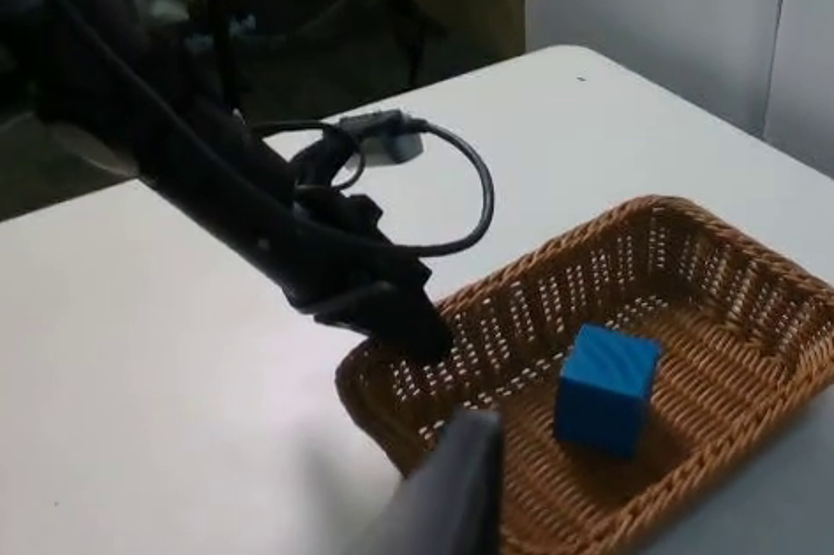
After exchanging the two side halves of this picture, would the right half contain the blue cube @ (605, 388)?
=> No.
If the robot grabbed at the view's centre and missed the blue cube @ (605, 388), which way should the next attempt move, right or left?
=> Right.
